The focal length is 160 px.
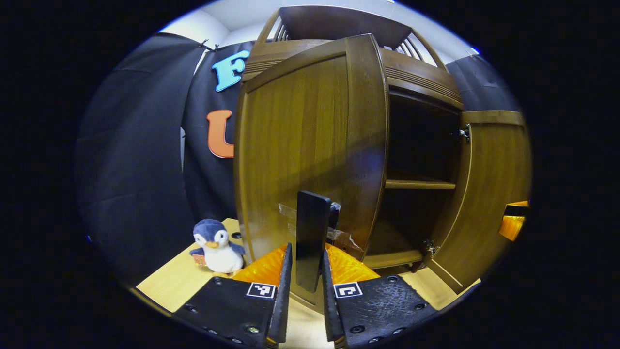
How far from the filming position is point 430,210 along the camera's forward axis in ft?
1.215

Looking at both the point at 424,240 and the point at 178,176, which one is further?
the point at 178,176

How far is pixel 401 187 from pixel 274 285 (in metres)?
0.278

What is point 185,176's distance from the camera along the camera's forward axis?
2.188 feet

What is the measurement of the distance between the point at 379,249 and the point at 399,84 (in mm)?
516

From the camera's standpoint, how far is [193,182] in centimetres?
69.6

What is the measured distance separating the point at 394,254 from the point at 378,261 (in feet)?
0.220

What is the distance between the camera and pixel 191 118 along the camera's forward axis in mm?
598

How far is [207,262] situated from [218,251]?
7.8 cm

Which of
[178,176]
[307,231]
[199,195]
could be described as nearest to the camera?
[307,231]

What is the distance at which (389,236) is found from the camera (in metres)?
0.487

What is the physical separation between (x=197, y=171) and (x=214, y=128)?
281 millimetres

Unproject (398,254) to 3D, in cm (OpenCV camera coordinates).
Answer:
(28.0, 28.0, 37.0)

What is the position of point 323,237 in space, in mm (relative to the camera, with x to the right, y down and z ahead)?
(11, 55, 113)

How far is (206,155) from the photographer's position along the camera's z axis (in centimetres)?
66.8

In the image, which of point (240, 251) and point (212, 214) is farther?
point (212, 214)

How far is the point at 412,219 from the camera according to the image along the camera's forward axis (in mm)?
473

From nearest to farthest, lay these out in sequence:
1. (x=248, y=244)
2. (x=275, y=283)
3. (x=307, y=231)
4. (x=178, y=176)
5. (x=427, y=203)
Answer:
(x=275, y=283)
(x=307, y=231)
(x=248, y=244)
(x=427, y=203)
(x=178, y=176)

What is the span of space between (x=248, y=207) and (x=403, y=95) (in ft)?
1.301

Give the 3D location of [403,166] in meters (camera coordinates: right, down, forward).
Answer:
(0.363, -0.041, 0.522)

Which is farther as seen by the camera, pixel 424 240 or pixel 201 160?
pixel 201 160

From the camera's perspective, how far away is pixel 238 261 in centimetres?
35.3

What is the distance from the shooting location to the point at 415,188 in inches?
10.12
